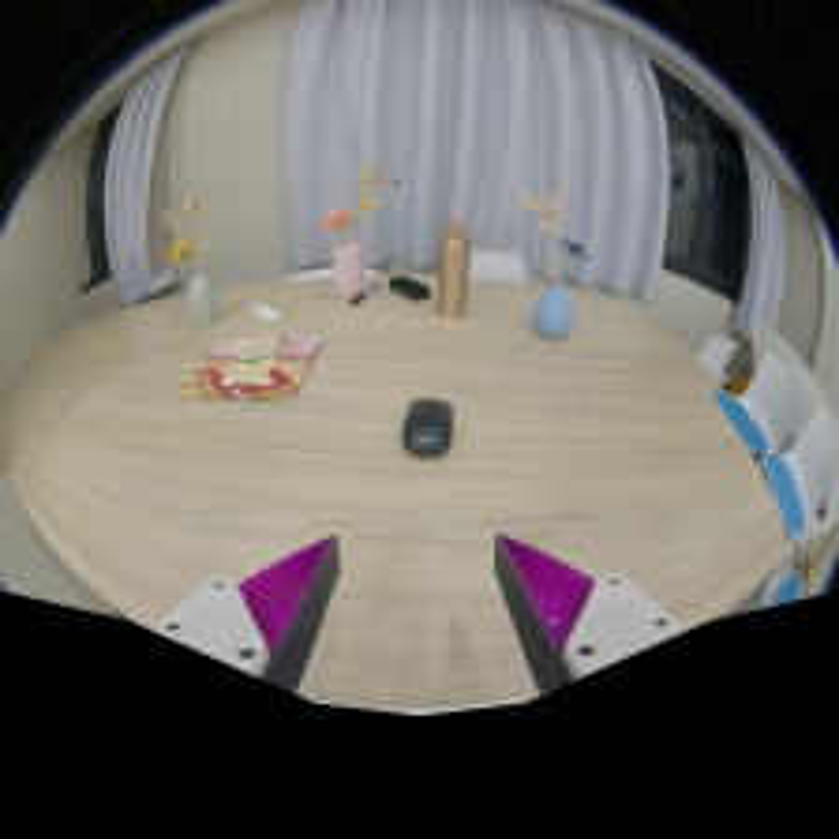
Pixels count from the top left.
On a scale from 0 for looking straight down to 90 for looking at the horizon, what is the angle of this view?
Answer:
48°
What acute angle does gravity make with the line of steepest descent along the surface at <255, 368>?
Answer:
90°
